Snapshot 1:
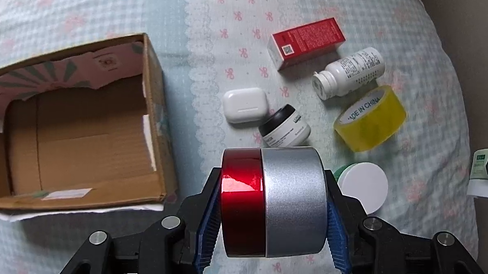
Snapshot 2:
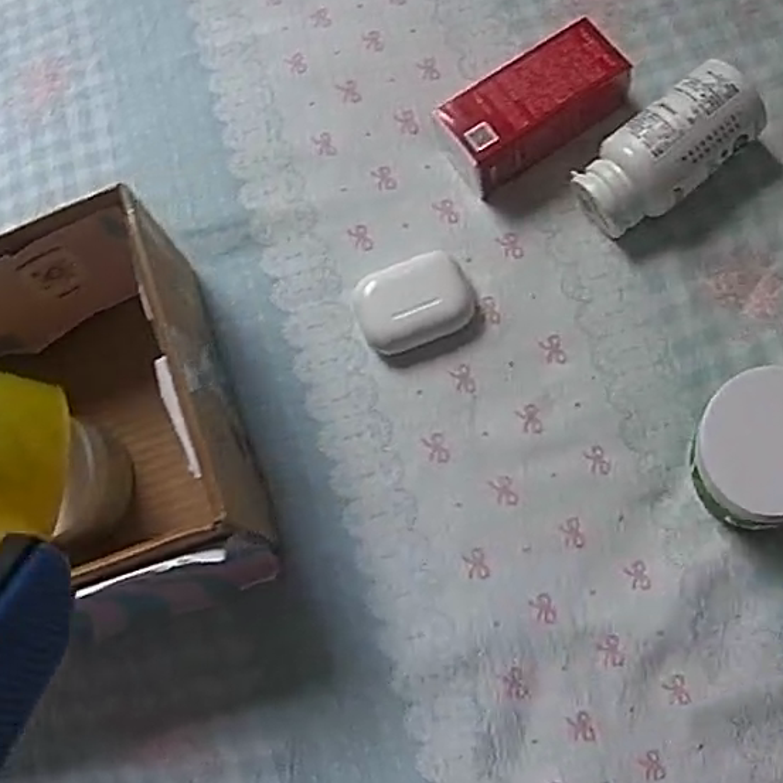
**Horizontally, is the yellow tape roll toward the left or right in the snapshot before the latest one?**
right

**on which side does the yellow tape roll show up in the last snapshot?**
left

